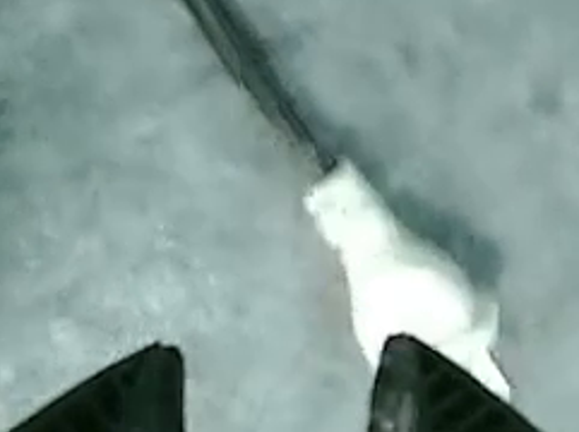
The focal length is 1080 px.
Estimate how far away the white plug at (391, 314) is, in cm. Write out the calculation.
True size ≈ 2.3 cm
Edges: (361, 347), (446, 255)
Size in pixels = √((446 − 361)² + (347 − 255)²) = 125 px
Depth = focal length × true size / size in pixels = 1080 × 2.3 / 125 = 19.9 cm
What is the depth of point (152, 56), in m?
0.18
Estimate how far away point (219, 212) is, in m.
0.19
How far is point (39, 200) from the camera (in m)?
0.19
